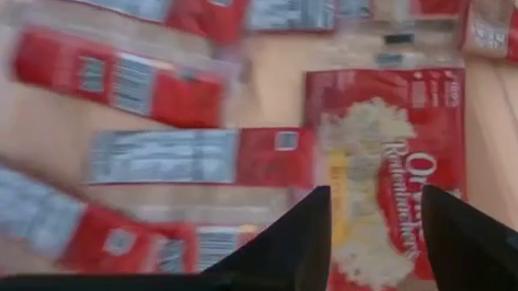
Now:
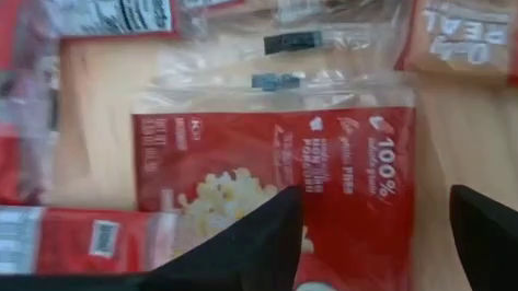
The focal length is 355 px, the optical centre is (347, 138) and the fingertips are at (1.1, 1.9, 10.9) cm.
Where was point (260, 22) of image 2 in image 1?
[382, 27]
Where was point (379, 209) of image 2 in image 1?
[450, 113]
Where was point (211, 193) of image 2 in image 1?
[357, 112]
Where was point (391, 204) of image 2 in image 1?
[457, 110]
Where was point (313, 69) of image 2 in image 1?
[411, 52]
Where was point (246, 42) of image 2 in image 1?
[374, 37]
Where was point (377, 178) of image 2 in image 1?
[450, 99]
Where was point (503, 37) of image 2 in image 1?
[503, 39]
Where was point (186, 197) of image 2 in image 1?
[339, 116]
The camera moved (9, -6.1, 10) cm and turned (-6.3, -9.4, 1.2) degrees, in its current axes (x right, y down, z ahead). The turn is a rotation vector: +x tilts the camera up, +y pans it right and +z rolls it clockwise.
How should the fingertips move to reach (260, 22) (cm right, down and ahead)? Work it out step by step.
In image 1: (382, 27)
Lens distortion: small
Corrected for the turn = (382, 27) rotated by (6.3, 9.4, -1.2) degrees = (442, -23)
Shift in x = 442 - 260 = 182 px
Pixels from centre = 442 - 347 = 95 px
Depth = (focal length * move right - pixels from centre * move ahead) / shift = (355 * 9 - 95 * 10) / 182 = (3195 - 950) / 182 = 2245 / 182 = 12.3 cm
Right of the camera = (x - centre x) * depth / focal length = (260 - 347) * 12.3 / 355 = -3.0 cm
Down from the camera = (y - centre y) * depth / focal length = (22 - 138) * 12.3 / 355 = -4.0 cm
From the fingertips = (right, down, depth) - fingertips = (-3.0, -4.0, 12.3) - (1.1, 1.9, 10.9) = (-4.1, -5.9, 1.4) cm
Between the fingers? no
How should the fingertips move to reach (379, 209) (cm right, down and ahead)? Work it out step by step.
In image 1: (450, 113)
Lens distortion: small
Corrected for the turn = (450, 113) rotated by (6.3, 9.4, -1.2) degrees = (518, 67)
Shift in y = 67 - 209 = -142 px
Pixels from centre = 67 - 138 = -71 px
Depth = (focal length * move down - pixels from centre * move ahead) / shift = (355 * (-6.1) - (-71) * 10) / (-142) = (-2165.5 - (-710)) / (-142) = -1455.5 / (-142) = 10.2 cm
Right of the camera = (x - centre x) * depth / focal length = (379 - 347) * 10.2 / 355 = 0.9 cm
Down from the camera = (y - centre y) * depth / focal length = (209 - 138) * 10.2 / 355 = 2.0 cm
From the fingertips = (right, down, depth) - fingertips = (0.9, 2.0, 10.2) - (1.1, 1.9, 10.9) = (-0.2, 0.1, -0.7) cm
Between the fingers? yes
